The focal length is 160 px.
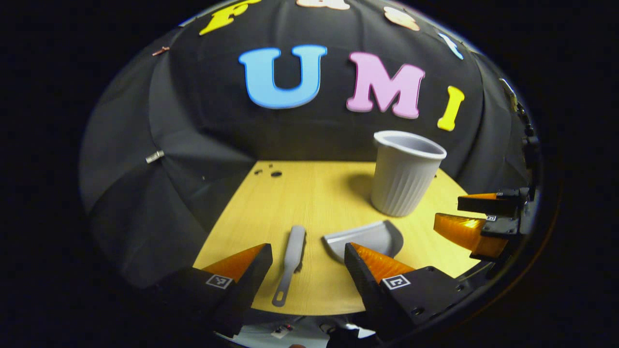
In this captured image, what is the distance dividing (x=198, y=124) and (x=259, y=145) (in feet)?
0.907

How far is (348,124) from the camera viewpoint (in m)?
0.479

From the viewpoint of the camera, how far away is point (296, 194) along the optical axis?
1.463 ft

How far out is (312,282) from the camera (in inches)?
8.44

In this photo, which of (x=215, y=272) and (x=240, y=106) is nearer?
(x=215, y=272)

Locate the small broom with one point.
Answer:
(292,264)

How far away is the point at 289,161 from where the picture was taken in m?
0.628

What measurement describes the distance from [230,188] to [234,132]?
0.928 ft

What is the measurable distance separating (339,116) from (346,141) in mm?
113

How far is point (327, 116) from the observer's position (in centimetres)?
46.0

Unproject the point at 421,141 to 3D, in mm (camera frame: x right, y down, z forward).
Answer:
(292, -103, 312)

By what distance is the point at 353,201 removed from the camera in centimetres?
41.0

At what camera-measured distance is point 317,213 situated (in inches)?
14.75

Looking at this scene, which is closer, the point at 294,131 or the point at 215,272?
the point at 215,272

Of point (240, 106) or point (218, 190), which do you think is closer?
point (240, 106)

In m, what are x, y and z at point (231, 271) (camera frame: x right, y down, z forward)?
(-0.049, 0.068, 0.070)

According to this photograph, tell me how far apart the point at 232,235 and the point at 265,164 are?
1.219 ft

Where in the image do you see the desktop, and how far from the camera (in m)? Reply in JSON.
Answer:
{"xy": [314, 194], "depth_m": 0.446}

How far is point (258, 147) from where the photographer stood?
549 mm
